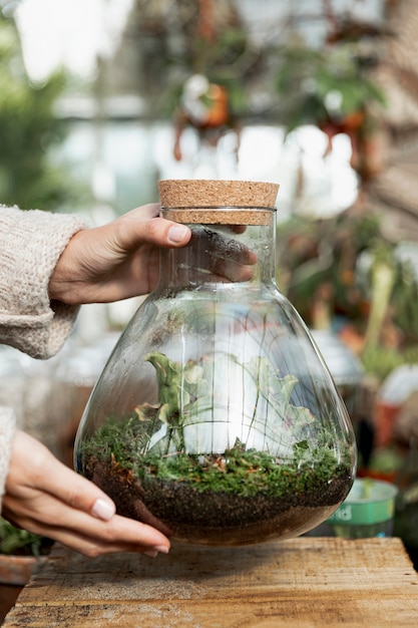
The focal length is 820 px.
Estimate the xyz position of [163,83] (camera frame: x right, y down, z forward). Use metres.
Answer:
(-0.28, -1.42, 5.07)

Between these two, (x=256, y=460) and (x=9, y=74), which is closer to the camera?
(x=256, y=460)

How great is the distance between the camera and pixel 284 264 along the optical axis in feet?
10.5

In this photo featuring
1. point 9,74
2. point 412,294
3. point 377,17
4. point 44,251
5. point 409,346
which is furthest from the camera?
point 9,74

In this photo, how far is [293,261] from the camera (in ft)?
10.3

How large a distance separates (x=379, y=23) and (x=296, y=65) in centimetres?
54

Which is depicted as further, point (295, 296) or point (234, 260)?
point (295, 296)

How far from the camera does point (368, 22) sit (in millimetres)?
3219

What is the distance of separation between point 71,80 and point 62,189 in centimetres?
60

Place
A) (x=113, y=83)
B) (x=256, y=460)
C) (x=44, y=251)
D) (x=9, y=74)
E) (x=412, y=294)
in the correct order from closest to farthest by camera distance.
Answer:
(x=256, y=460)
(x=44, y=251)
(x=412, y=294)
(x=9, y=74)
(x=113, y=83)

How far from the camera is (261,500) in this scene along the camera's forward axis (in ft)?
2.67

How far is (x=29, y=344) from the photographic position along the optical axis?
3.43ft

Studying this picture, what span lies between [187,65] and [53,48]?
1.10m

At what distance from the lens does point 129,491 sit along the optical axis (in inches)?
33.1

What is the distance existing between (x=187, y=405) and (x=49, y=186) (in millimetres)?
3630

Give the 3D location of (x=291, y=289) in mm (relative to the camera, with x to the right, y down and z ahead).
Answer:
(284, -85, 2848)

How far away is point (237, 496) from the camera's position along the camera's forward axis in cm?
81

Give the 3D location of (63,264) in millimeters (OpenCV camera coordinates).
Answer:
(-179, -61, 1016)

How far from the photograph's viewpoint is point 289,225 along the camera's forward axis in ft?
10.4

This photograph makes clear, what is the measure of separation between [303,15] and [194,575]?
2.77 meters

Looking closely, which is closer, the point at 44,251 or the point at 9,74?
the point at 44,251

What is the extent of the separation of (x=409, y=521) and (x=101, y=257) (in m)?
0.73

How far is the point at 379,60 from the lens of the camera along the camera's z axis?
10.8 feet
